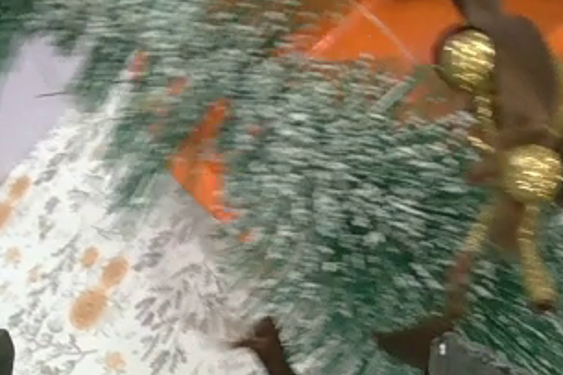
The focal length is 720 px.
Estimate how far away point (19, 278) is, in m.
0.713
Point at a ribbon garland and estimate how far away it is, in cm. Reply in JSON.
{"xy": [541, 117], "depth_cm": 15.9}
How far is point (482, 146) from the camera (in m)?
0.163
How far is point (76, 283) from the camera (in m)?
0.669
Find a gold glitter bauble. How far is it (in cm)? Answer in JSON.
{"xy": [532, 169], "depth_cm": 14.7}
